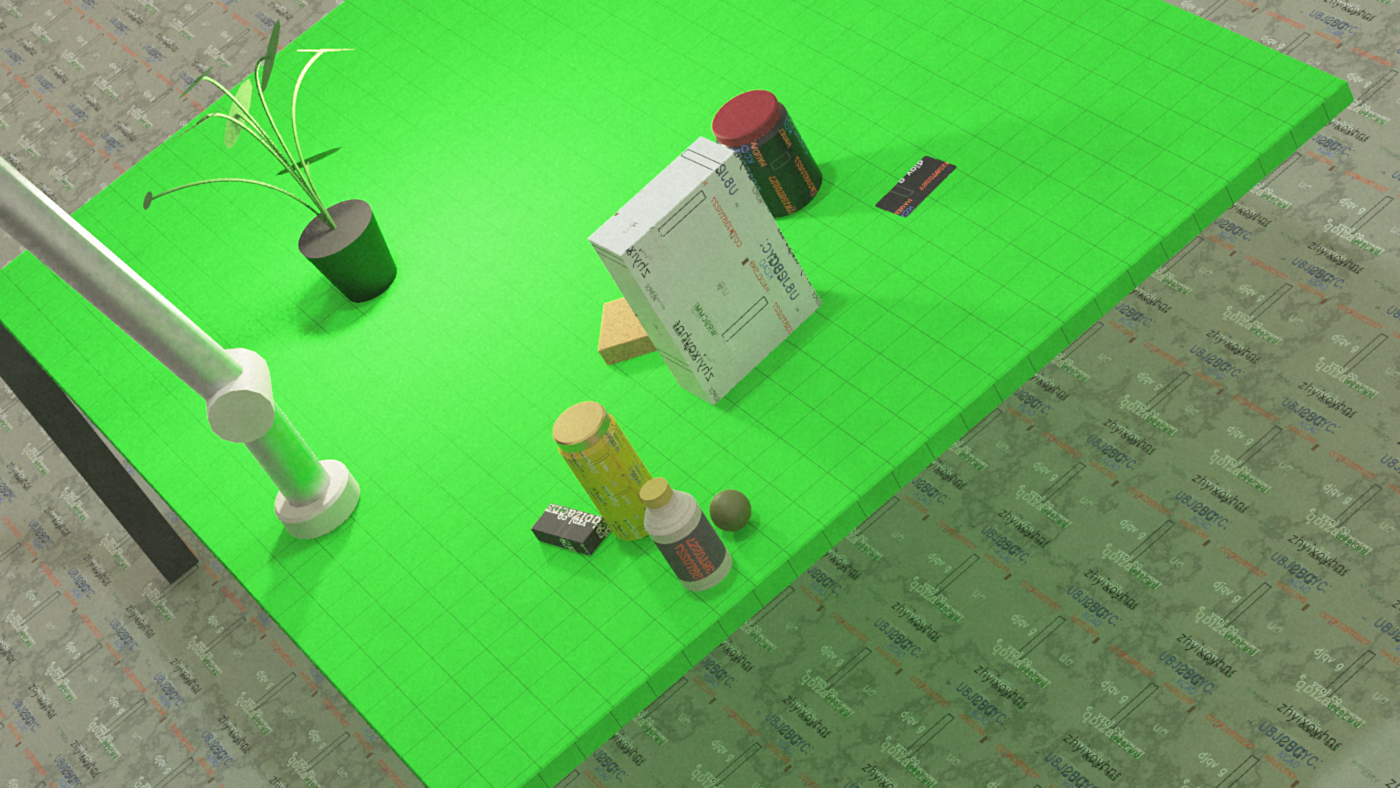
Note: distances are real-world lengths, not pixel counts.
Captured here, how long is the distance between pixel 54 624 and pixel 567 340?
148.0cm

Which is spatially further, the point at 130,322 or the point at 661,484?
the point at 130,322

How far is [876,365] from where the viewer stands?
3.191m

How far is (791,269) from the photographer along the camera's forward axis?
3263 millimetres

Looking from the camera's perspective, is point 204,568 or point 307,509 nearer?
point 307,509

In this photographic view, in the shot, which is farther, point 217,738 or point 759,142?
point 217,738

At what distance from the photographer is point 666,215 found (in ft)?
10.318

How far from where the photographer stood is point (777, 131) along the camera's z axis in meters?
3.380

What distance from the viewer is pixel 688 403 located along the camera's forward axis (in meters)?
3.284

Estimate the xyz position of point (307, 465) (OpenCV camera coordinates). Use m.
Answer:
(-0.430, 0.078, 3.375)

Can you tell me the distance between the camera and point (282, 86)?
13.659 ft

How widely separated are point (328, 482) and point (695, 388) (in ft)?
1.443

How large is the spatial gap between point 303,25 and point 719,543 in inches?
109.74

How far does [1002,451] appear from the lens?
3.970 meters

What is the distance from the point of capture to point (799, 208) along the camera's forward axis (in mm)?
3434

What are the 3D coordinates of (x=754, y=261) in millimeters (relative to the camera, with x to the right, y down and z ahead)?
(57, -139, 3231)

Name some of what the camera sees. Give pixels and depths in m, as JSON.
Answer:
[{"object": "jar", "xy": [604, 466], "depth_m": 3.088}, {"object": "bottle", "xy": [684, 536], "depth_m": 3.015}]

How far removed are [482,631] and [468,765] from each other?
0.182 meters
